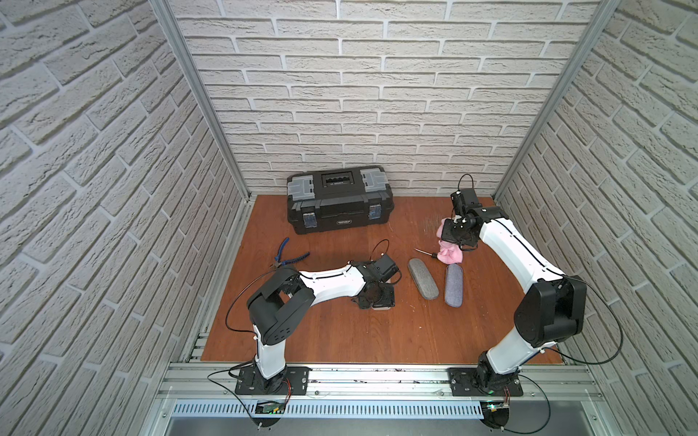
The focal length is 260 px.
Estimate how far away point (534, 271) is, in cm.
48.5
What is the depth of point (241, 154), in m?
1.104
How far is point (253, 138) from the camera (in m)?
1.047
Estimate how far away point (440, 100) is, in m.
0.924
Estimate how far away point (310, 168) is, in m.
1.165
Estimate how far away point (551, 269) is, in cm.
48.7
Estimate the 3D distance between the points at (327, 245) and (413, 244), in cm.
34.6
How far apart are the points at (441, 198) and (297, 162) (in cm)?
67.3
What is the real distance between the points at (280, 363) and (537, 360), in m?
0.755
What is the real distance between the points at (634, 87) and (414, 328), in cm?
86.2
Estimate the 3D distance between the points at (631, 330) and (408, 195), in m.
0.831
